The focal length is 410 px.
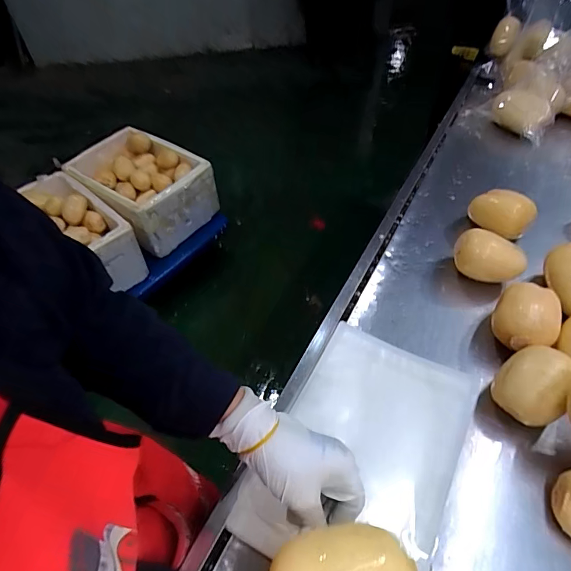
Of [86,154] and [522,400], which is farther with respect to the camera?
[86,154]

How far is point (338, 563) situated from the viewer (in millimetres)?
294

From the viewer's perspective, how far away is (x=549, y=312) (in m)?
0.549

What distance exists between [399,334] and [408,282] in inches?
4.27

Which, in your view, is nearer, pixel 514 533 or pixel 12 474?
pixel 12 474

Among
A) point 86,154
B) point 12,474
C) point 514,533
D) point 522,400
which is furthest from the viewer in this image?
point 86,154

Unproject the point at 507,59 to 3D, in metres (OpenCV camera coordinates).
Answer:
(0.575, -0.586, 1.070)

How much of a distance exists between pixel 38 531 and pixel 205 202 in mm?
1554

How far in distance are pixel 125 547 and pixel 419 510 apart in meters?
0.321

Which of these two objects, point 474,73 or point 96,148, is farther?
point 96,148

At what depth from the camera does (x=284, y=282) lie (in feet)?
5.778

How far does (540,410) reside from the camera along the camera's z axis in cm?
48.6

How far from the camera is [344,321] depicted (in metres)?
0.606

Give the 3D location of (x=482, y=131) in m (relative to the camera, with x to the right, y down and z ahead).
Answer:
(0.471, -0.366, 0.984)

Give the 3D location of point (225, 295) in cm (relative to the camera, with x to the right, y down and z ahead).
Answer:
(-24.6, 4.0, 169.7)

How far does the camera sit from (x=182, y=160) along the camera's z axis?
163.8 cm

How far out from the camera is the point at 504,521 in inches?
17.89

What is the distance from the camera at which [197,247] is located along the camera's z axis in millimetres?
1705

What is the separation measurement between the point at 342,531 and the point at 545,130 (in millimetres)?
999

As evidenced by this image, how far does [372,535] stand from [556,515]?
0.896 feet

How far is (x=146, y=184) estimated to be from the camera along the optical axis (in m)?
1.599

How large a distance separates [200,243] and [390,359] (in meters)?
1.267

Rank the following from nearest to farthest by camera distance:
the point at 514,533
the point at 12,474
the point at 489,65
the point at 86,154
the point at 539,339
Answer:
the point at 12,474 → the point at 514,533 → the point at 539,339 → the point at 489,65 → the point at 86,154
